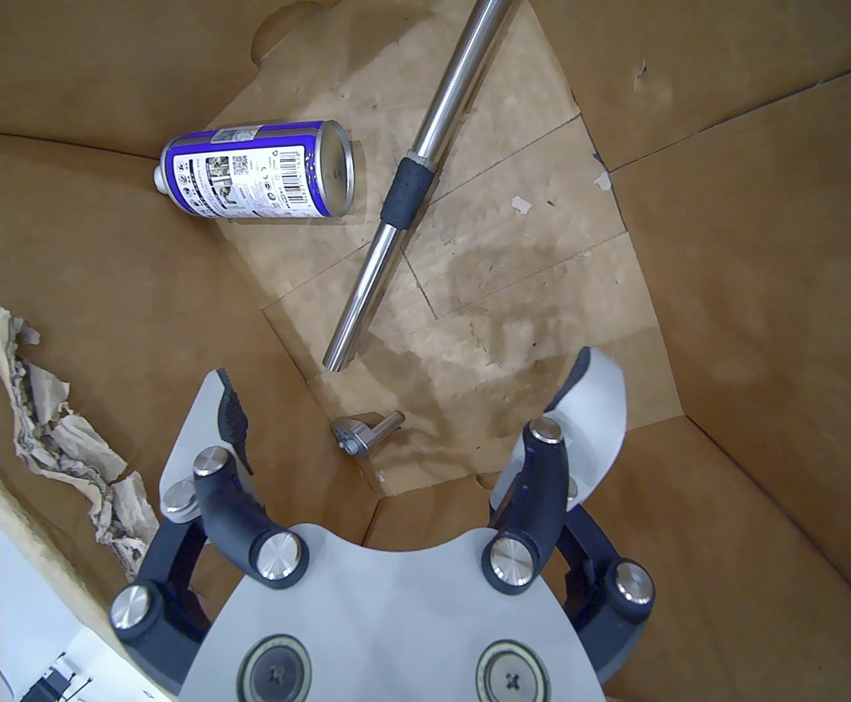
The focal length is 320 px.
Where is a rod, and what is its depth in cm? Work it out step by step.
Location: (410, 180)
Edges: (396, 174), (428, 188)
Size in pixels = √((428 − 396)² + (188 − 174)²) = 35 px
True size ≈ 1.8 cm
Distance from the camera = focal length × true size / size in pixels = 320 × 1.8 / 35 = 16.5 cm
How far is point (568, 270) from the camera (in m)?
0.173
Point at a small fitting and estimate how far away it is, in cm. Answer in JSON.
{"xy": [365, 436], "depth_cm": 22.8}
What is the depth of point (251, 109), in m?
0.182
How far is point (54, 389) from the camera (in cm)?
10.8
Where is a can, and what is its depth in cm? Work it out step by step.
Location: (255, 169)
Edges: (252, 125), (255, 219)
Size in pixels = √((255 − 252)² + (219 − 125)²) = 94 px
True size ≈ 4.6 cm
Distance from the camera = focal length × true size / size in pixels = 320 × 4.6 / 94 = 15.7 cm
